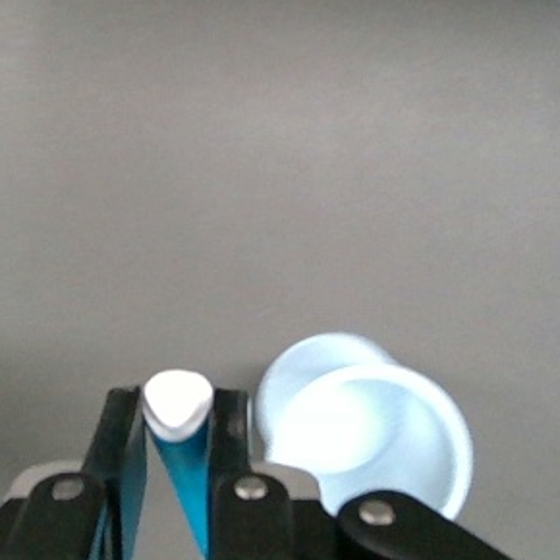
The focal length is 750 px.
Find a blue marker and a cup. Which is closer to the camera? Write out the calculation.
Blue marker: pixel (176, 396), depth ≈ 15.2 cm
Cup: pixel (348, 416), depth ≈ 42.0 cm
Comparison: 15.2 < 42.0
Closer to the camera: blue marker
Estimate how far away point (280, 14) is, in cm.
42.9
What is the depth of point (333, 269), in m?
0.430
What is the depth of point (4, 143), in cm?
42.6
